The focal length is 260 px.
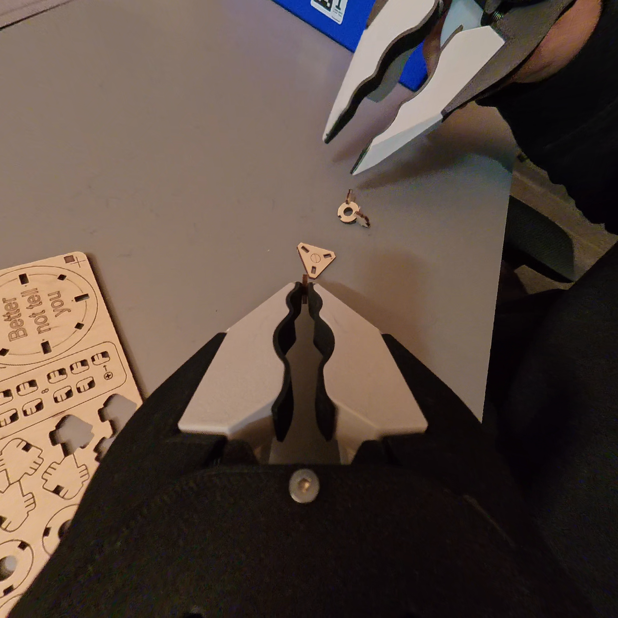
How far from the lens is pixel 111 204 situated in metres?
0.167

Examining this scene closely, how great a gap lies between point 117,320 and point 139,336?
0.015 metres

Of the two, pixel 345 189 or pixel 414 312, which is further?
pixel 345 189

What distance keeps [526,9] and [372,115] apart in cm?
15.7

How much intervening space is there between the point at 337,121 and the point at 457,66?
0.247 ft

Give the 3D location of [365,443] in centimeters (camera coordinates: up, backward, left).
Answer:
(-3.1, -6.0, -1.3)

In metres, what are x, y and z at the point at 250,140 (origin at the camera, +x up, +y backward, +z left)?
(0.142, -0.219, 0.050)

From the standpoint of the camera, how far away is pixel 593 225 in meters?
1.720

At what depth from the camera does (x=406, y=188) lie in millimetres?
251

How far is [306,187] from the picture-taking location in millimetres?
218

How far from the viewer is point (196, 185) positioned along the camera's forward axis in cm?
19.0

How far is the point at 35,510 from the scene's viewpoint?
0.357 ft

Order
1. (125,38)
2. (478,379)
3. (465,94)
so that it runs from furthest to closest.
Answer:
(125,38) > (478,379) > (465,94)

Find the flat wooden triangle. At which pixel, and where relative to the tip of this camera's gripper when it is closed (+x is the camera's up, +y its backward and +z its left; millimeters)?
(316, 264), offset (18, -38, -5)

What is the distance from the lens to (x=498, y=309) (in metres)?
0.251

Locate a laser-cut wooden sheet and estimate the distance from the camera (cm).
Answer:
(50,334), 13.2 cm

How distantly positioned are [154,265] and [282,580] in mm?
167

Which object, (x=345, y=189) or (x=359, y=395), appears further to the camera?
(x=345, y=189)

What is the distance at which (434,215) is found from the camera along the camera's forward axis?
0.810 ft

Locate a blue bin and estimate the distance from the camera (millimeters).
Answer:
(354, 20), 286 millimeters

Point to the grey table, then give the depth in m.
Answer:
(167, 150), 0.193 m
